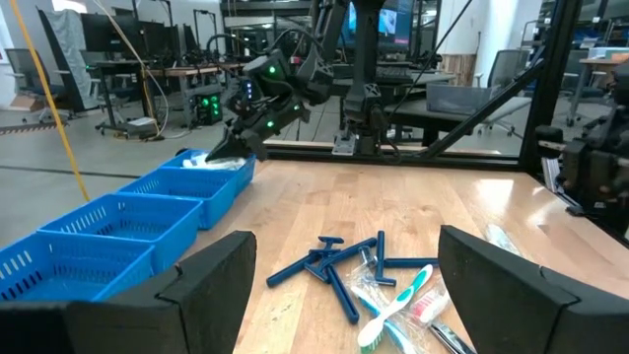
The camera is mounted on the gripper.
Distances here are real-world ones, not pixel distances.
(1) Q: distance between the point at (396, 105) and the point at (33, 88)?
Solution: 253.6 inches.
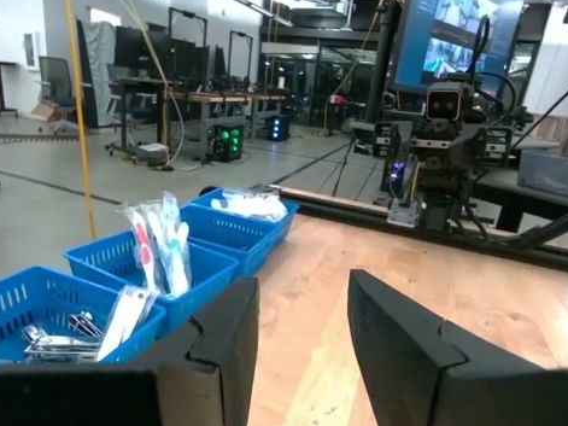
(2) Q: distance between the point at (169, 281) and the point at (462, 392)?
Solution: 14.9 inches.
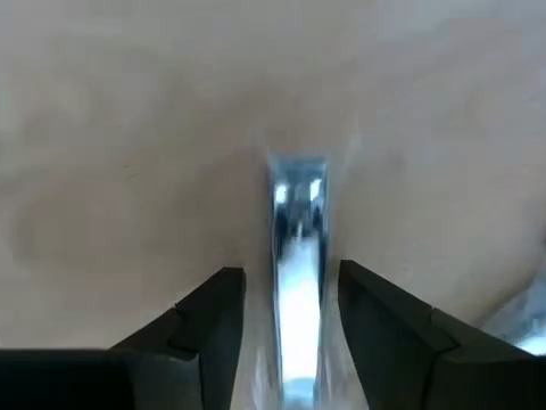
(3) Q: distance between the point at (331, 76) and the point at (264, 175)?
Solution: 1.1 inches.
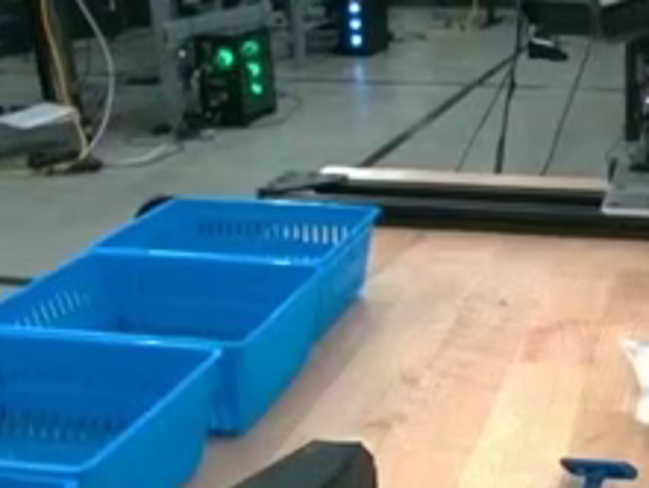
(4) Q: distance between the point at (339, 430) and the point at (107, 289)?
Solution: 7.5 inches.
